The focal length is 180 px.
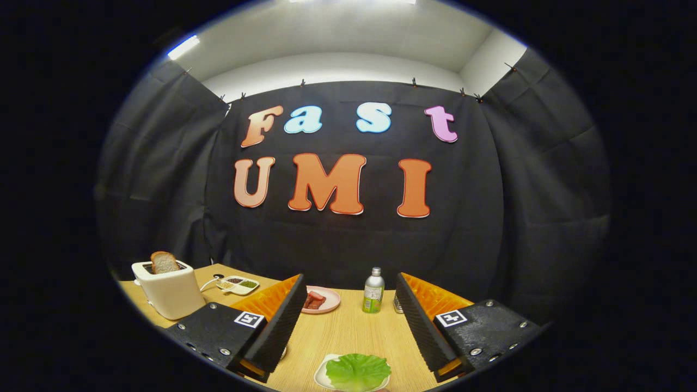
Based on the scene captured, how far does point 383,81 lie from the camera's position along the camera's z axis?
1.042m

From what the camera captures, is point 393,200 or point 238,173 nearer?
point 393,200

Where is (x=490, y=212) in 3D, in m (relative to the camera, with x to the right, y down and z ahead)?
(0.757, 0.061, 0.775)

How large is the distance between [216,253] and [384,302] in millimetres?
1104

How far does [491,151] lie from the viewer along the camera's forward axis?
830 mm

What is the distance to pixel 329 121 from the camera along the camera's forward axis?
962mm

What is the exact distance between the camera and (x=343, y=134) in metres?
0.931

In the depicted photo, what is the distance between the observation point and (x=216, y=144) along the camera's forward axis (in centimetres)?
104.5

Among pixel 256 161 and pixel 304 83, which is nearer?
pixel 256 161

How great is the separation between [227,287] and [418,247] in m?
0.870

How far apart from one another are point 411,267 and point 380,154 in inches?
26.11

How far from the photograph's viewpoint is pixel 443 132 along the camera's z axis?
90.5cm

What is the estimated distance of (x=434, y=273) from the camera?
774mm

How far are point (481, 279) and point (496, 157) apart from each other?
0.843 m

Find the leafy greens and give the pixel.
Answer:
(358, 371)

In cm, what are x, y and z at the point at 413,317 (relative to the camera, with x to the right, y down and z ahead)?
(3.8, 8.3, 8.7)

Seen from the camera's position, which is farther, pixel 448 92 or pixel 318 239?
pixel 448 92

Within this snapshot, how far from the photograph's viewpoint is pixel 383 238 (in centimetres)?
81.4
